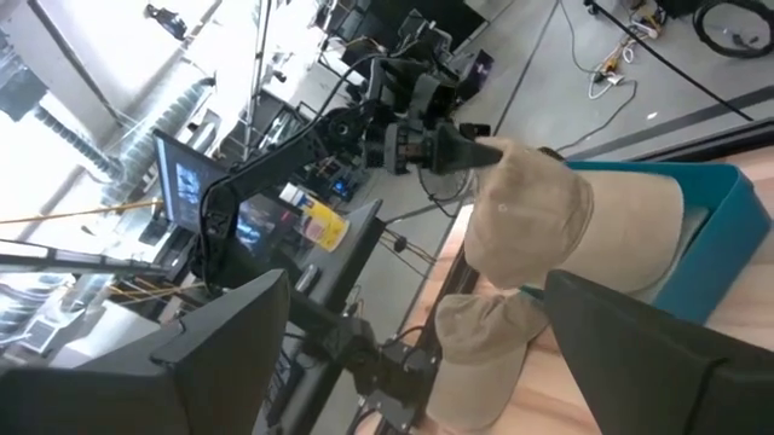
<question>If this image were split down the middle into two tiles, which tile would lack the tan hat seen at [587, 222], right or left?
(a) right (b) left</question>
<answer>(b)</answer>
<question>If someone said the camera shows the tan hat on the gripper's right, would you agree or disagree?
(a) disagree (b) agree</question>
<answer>(b)</answer>
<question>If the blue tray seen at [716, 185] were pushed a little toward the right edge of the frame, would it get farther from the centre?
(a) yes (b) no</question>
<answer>(a)</answer>
